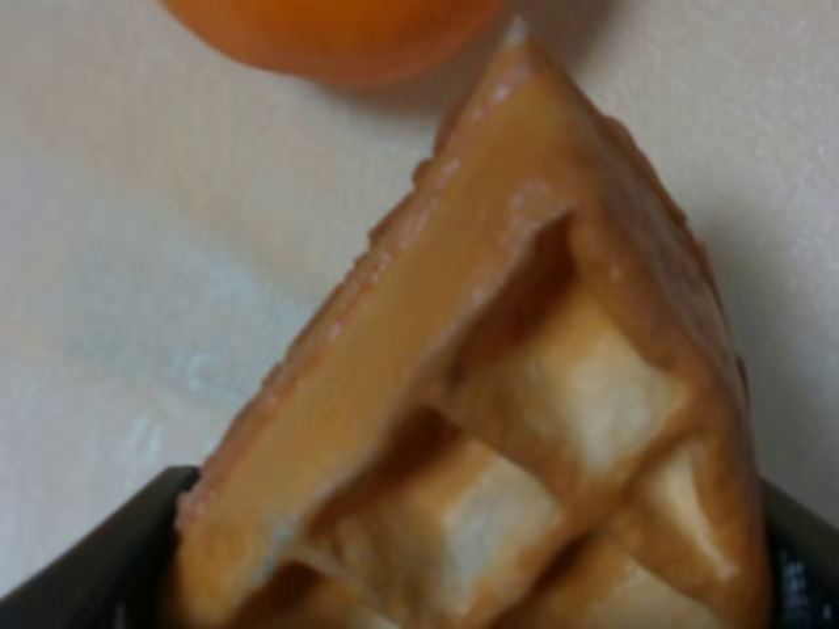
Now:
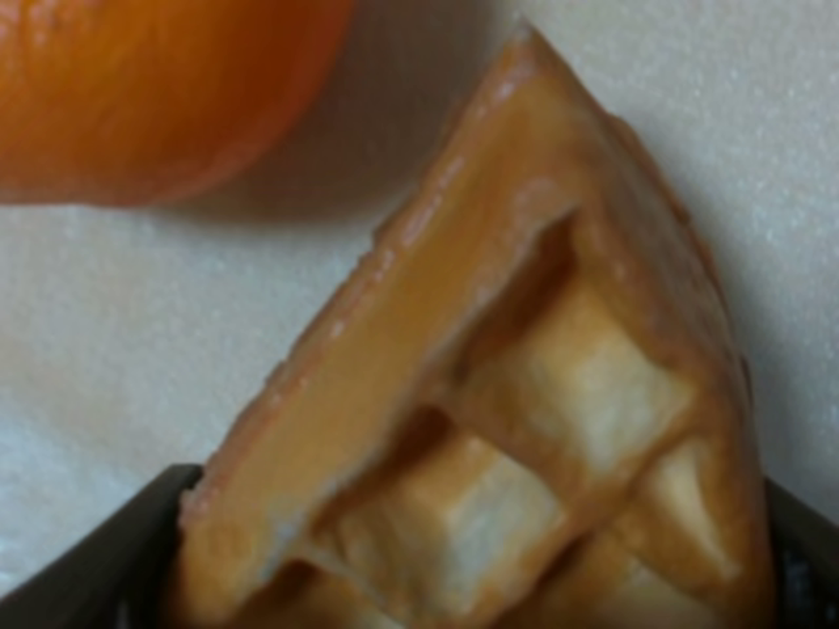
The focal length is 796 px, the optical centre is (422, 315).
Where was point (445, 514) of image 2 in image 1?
moved
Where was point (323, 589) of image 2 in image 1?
moved
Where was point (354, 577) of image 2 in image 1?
moved
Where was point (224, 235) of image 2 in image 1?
[402, 124]
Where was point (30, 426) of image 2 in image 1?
[243, 262]
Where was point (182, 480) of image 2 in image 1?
on the gripper
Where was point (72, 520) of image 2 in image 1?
[265, 337]
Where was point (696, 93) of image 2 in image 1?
[773, 36]
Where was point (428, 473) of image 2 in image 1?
moved
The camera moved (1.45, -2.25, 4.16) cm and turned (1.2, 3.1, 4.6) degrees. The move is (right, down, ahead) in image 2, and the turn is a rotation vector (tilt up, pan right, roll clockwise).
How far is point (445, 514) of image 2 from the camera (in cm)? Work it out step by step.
Same point in image 1: it moved, so can't triangulate
Depth by eye ≈ 8.1 cm
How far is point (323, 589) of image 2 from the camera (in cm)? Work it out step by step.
Same point in image 1: it moved, so can't triangulate
Depth by eye ≈ 8.0 cm
